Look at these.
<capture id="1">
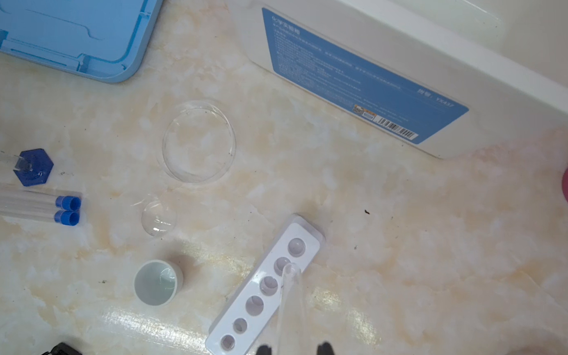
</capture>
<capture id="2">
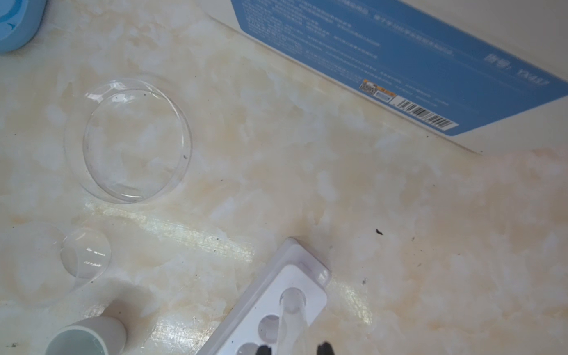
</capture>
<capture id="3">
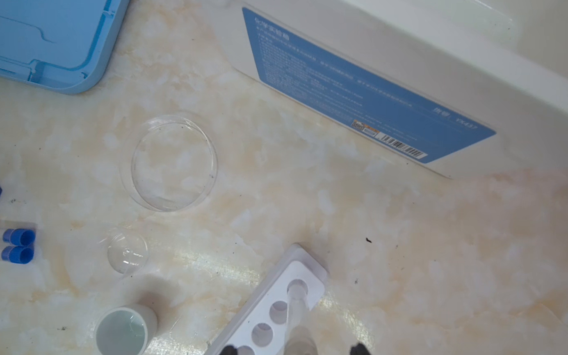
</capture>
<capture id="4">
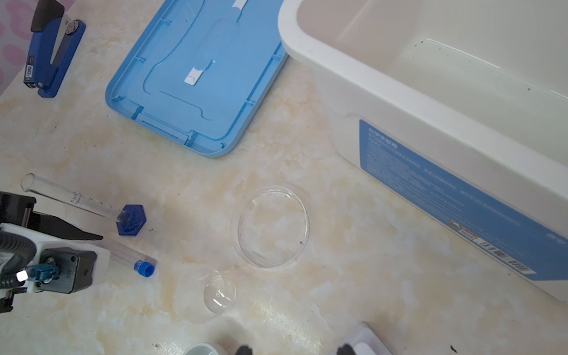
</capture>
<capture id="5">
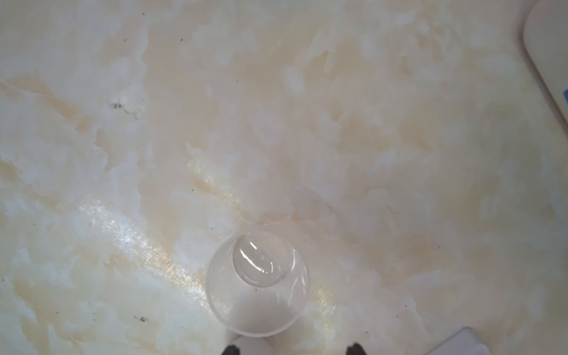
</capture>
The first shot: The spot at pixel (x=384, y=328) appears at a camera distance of 29.1 centimetres.
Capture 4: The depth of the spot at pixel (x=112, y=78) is 44.8 centimetres.
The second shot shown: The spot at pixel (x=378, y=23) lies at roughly 14.0 centimetres from the camera.
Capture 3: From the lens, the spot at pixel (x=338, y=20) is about 15.1 centimetres away.
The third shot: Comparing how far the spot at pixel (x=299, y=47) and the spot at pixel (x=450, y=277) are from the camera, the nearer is the spot at pixel (x=299, y=47).
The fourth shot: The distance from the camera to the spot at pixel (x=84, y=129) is 44.9 centimetres.
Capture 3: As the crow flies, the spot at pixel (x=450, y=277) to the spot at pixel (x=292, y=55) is 24.7 centimetres.
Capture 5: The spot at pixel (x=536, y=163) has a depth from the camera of 18.6 centimetres.
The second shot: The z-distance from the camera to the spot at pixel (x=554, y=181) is 23.1 centimetres.
